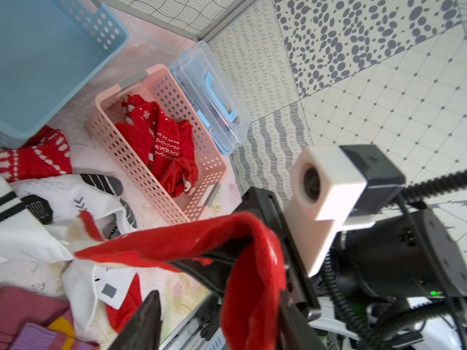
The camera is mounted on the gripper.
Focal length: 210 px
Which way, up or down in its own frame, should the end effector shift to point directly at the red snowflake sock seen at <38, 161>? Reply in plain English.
In the end effector's frame, pointing straight at the red snowflake sock seen at <38, 161> requires the gripper to move down.
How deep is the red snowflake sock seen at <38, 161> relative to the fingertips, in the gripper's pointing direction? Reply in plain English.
The along-axis distance from the fingertips to the red snowflake sock seen at <38, 161> works out to 9.2 in.
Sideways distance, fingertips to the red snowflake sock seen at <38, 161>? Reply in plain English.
The lateral shift required before the jaws line up with the red snowflake sock seen at <38, 161> is 10.5 in to the left.
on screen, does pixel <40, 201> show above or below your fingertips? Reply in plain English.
Pixel <40, 201> appears above the fingertips in the image.
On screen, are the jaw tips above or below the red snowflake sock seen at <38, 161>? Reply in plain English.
The jaw tips appear below the red snowflake sock seen at <38, 161> in the picture.
